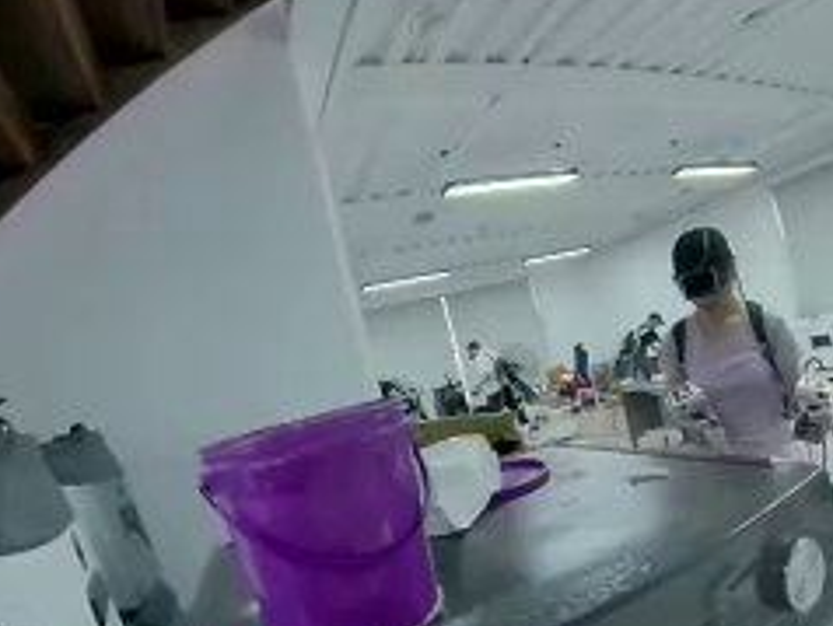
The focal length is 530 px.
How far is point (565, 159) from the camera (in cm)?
402.0
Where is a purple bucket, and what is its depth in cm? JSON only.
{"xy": [327, 522], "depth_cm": 33.4}
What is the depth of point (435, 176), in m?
4.000
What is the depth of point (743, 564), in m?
0.379
